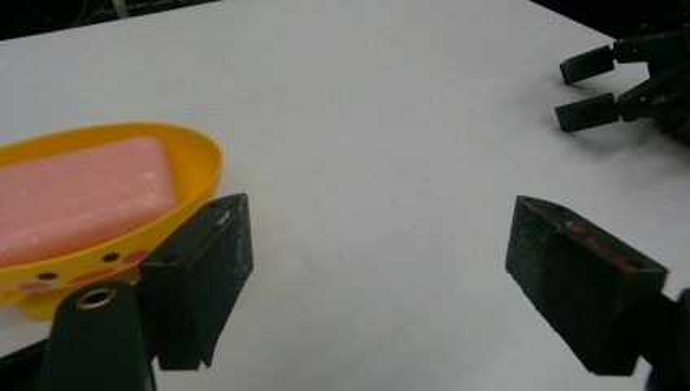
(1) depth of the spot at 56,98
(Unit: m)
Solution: 0.267 meters
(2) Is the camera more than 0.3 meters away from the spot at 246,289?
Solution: Nope
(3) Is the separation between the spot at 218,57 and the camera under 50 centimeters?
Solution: Yep
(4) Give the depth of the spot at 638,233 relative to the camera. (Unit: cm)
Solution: 23.4 centimeters
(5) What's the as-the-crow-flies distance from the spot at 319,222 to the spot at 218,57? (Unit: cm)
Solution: 20.1 centimeters
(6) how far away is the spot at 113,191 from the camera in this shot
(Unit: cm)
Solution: 15.0 centimeters
